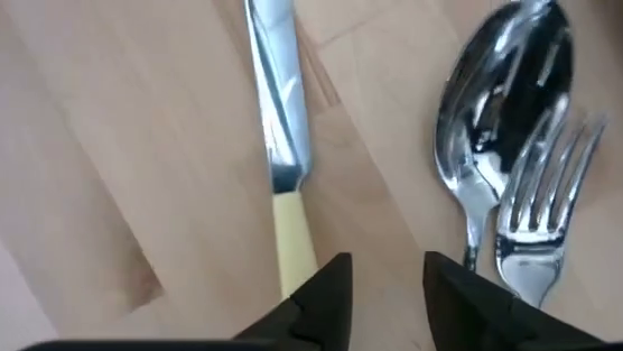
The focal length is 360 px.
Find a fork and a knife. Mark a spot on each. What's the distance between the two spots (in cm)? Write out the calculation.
Fork: pixel (535, 212), depth ≈ 12.5 cm
Knife: pixel (278, 76), depth ≈ 12.4 cm
Difference in the image plane ≈ 10.0 cm
Depth difference = 12.5 − 12.4 = 0.1 cm
Straight-line distance = √(difference in the image plane² + depth difference²) = √(10.0² + 0.1²) = 10.0 cm
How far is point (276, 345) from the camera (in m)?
0.04
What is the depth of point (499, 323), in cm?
6.3
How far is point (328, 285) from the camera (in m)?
0.08
